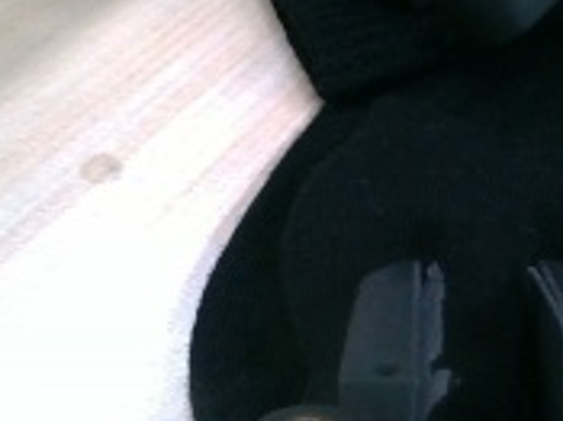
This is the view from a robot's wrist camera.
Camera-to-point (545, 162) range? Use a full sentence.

The depth of point (545, 162) is 11.4 centimetres.

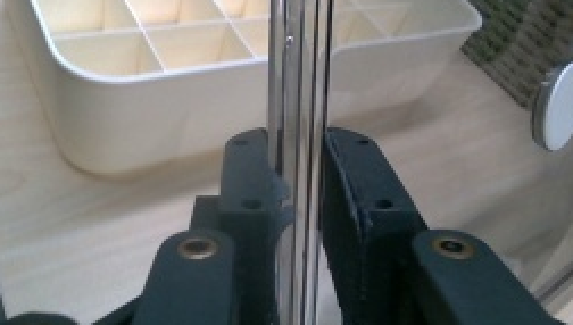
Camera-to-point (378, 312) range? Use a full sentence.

The depth of point (378, 312) is 8.2 centimetres.

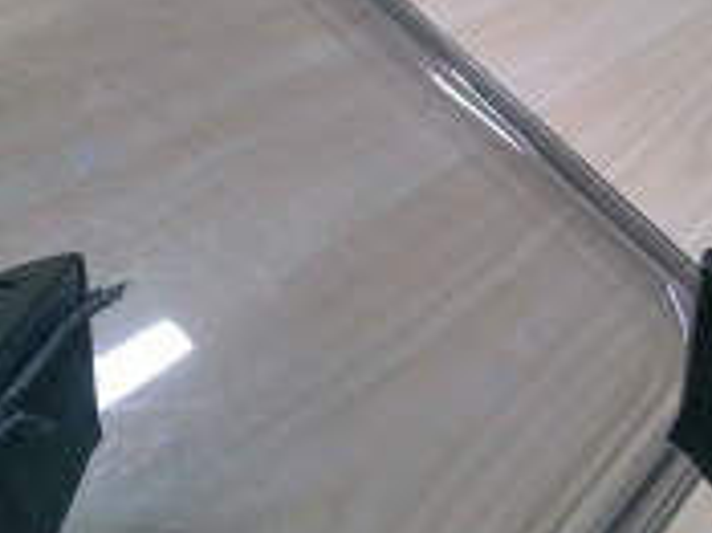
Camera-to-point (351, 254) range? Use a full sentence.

The depth of point (351, 254) is 18.0 centimetres.

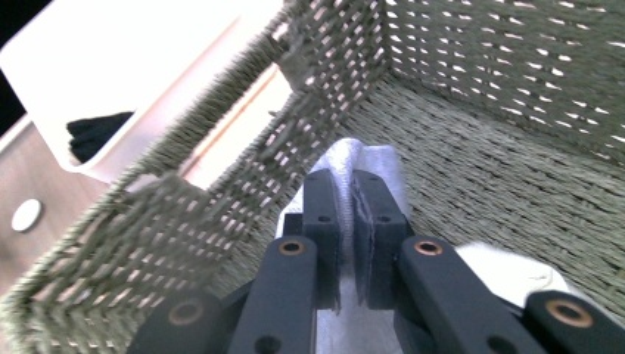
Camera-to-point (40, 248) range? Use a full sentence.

The depth of point (40, 248) is 31.6 centimetres.

